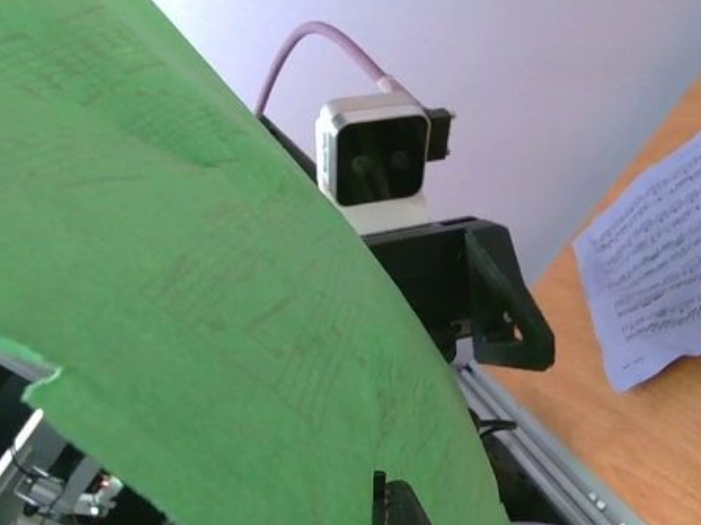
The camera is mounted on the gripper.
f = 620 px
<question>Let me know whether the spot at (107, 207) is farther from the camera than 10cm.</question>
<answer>no</answer>
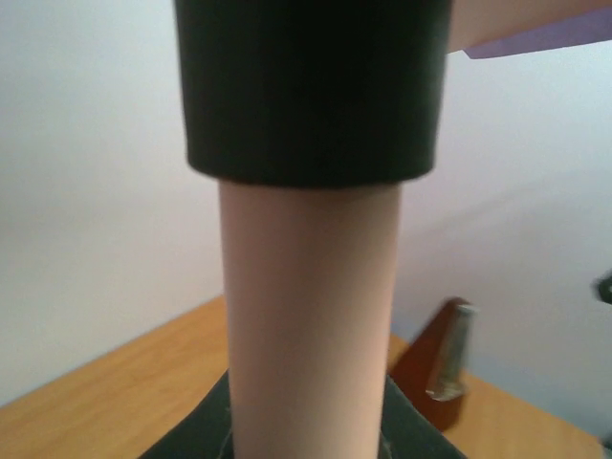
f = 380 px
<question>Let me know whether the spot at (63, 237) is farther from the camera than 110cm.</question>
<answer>no</answer>
